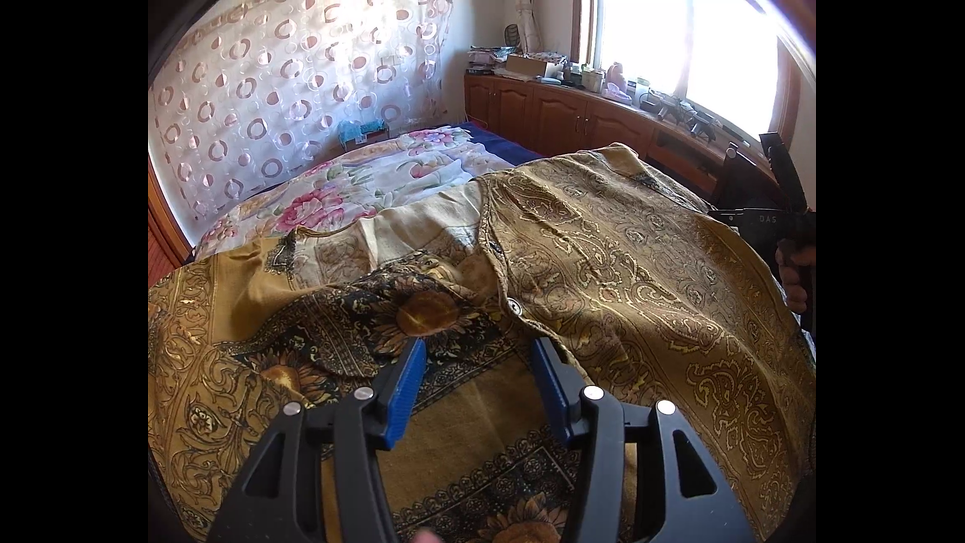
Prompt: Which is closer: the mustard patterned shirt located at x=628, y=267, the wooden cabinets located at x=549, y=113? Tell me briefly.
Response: The mustard patterned shirt is closer to the camera.

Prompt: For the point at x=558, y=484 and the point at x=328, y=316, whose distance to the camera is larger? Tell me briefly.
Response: That's the point at x=328, y=316.

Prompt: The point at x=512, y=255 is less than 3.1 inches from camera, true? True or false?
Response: False

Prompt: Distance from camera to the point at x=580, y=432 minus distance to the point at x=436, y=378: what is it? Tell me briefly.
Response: Around -2.1 inches, I think.

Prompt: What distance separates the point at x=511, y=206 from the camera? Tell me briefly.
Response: Somewhere near 7.5 inches.

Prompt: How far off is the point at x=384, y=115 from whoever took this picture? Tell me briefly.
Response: Estimated at 56.6 inches.

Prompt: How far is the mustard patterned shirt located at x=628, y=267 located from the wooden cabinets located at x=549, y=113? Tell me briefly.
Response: I'd say 57.9 inches.

